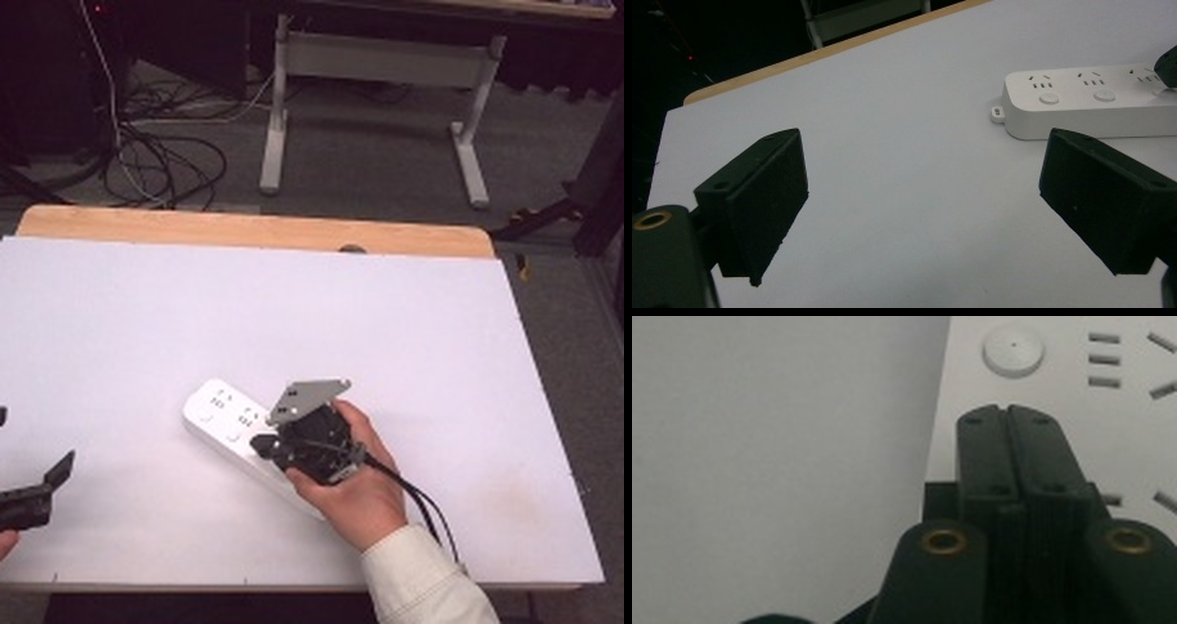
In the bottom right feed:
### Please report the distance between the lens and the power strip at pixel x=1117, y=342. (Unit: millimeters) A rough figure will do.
Approx. 130 mm

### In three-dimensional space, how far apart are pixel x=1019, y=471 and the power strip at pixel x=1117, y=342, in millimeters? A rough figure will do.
Approx. 69 mm

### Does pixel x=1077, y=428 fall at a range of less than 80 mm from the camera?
No

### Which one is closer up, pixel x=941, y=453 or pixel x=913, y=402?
Pixel x=941, y=453

